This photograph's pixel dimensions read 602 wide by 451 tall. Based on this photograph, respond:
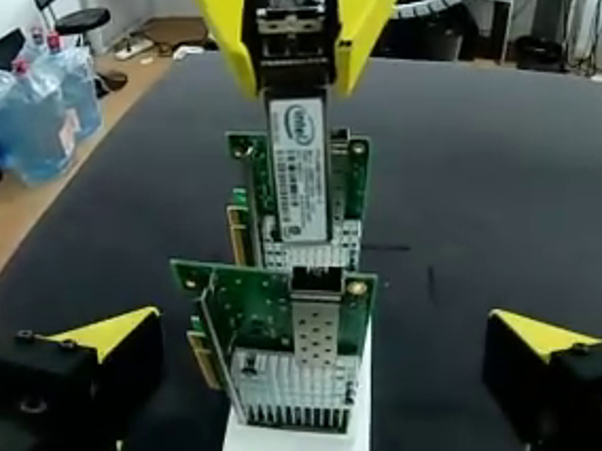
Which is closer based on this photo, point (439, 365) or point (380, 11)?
point (380, 11)

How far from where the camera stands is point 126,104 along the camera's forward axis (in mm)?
2112

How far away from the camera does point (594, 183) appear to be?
0.39 m

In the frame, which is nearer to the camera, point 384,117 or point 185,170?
point 185,170

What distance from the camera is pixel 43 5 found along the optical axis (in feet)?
6.00

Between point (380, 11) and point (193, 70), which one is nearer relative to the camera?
point (380, 11)

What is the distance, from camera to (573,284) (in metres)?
0.31

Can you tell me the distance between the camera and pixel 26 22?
6.348ft

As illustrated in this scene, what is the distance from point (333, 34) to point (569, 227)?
345mm

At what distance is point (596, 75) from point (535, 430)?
2.62 m

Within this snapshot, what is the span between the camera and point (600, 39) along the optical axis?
74.81 inches

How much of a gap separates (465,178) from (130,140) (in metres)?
0.35

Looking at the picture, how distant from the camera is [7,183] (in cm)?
163.5

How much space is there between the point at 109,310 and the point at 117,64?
262.5 cm

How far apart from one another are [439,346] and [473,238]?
0.11m

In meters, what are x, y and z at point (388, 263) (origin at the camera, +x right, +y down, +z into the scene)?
(0.066, 0.030, 0.336)

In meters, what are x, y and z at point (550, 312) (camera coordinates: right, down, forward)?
(0.181, 0.071, 0.289)

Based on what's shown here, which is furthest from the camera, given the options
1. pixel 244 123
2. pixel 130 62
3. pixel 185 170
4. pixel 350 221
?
pixel 130 62

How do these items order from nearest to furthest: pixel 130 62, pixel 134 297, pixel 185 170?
pixel 134 297
pixel 185 170
pixel 130 62

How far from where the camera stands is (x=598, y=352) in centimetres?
7.0

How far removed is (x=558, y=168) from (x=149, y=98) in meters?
0.49

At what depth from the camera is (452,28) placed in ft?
7.19

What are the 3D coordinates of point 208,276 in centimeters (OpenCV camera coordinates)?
(-3.0, 1.7, 14.5)
